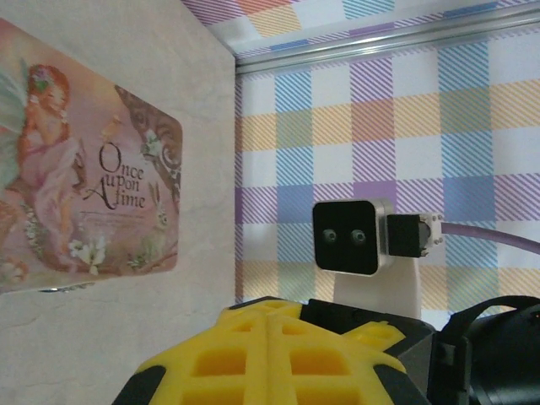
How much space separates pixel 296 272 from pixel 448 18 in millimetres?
605

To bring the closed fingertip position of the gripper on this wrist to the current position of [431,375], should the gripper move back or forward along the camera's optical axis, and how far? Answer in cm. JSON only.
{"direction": "forward", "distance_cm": 5.0}

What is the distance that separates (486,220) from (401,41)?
0.401 m

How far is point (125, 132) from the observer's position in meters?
0.316

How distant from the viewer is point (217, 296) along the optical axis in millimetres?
653

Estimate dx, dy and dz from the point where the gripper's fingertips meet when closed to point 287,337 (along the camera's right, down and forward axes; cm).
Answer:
(0.4, -0.5, -1.9)

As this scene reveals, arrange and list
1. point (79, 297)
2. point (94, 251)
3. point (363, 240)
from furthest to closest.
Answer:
point (79, 297)
point (94, 251)
point (363, 240)

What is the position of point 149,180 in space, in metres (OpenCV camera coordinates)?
(-0.121, -0.025, 0.347)

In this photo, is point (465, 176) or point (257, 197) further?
point (257, 197)

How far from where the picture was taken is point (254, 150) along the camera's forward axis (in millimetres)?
811

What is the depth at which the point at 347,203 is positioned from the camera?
0.607 feet

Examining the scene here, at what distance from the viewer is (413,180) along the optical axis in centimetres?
68.6

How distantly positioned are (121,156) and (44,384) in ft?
0.773

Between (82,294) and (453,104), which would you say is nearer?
(82,294)

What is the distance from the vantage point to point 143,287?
0.456 meters

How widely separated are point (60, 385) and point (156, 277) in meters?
0.175

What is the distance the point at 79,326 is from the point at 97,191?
17.5 centimetres

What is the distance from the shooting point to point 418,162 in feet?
2.242

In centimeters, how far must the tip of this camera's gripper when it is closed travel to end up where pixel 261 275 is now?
71.0

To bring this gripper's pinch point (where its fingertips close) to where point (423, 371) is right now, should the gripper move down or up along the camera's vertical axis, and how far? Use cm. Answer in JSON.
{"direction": "down", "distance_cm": 3.0}

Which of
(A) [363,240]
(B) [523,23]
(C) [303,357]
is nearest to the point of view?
(C) [303,357]

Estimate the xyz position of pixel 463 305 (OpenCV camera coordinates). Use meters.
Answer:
(0.390, 0.201, 0.644)

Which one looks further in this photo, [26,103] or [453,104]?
[453,104]

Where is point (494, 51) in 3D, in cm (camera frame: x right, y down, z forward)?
(44.8, -29.9, 64.2)

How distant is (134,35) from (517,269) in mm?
761

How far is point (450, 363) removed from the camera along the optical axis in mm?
152

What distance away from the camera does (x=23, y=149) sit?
224mm
